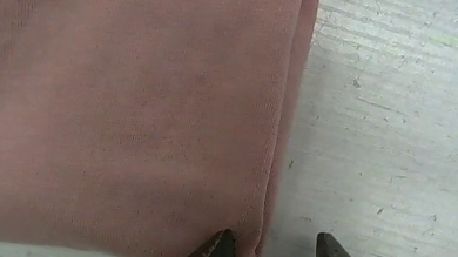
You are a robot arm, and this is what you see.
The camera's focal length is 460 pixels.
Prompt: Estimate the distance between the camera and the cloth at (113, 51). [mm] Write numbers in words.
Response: One hundred forty-two millimetres.

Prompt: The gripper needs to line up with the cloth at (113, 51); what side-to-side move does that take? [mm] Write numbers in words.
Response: Fifty millimetres left.

